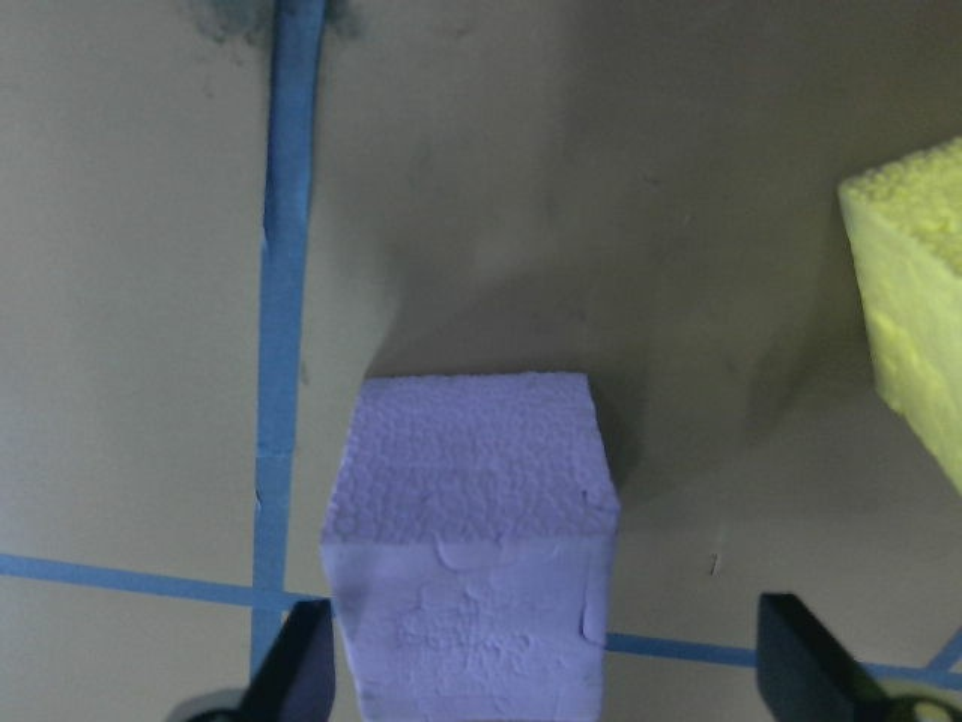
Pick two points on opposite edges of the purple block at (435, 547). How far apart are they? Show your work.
Real size ≈ 5.5 cm
Opposite edges: (322, 547), (612, 547)
Apparent size = 612 - 322 = 290 px
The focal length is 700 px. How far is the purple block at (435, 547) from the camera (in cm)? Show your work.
Distance = focal length * real size / apparent size = 700 * 5.5 / 290 = 13.3 cm
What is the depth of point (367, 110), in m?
0.15
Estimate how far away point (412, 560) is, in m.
0.13
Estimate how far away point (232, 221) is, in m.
0.16
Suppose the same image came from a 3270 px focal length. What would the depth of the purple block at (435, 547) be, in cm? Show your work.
Distance = focal length * real size / apparent size = 3270 * 5.5 / 290 = 62.0 cm
